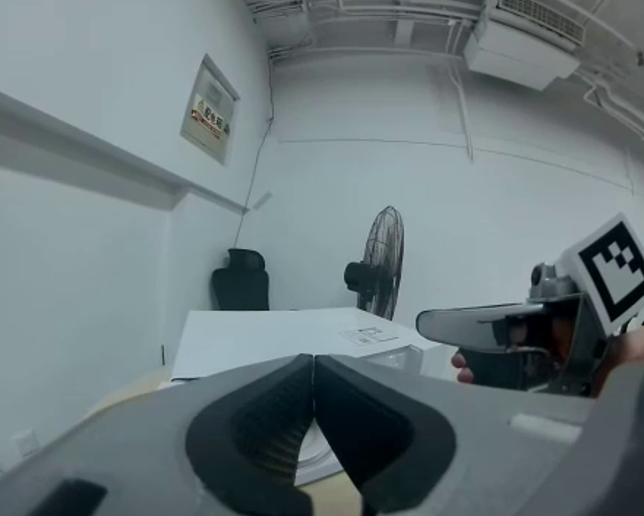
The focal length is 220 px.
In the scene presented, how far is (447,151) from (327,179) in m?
1.051

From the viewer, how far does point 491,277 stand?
1568 millimetres

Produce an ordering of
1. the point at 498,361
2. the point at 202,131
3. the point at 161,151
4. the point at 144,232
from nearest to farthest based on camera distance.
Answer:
1. the point at 498,361
2. the point at 161,151
3. the point at 144,232
4. the point at 202,131

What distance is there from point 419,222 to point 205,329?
164.9 cm

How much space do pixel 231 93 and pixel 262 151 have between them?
576mm

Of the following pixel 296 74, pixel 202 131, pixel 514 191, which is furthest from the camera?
pixel 296 74

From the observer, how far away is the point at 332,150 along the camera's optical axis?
171.9cm

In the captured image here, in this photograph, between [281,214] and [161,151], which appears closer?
[161,151]

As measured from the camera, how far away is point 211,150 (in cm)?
116.5

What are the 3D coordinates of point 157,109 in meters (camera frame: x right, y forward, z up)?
(-0.707, 0.698, 0.641)

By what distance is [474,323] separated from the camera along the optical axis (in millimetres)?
148

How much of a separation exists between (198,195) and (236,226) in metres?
0.470

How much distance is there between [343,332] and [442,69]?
100.81 inches

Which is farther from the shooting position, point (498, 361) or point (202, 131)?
point (202, 131)

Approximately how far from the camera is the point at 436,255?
1616 millimetres

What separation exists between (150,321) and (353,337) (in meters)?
1.132

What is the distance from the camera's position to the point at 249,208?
1732mm

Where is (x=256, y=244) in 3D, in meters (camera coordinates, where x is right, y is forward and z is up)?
(-0.529, 1.750, 0.112)

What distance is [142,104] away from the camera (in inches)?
24.33

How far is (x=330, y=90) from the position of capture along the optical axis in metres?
1.724

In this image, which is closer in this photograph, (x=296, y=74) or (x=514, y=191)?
(x=514, y=191)

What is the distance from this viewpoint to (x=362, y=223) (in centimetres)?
167.5

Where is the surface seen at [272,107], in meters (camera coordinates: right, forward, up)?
(-0.445, 1.780, 1.397)
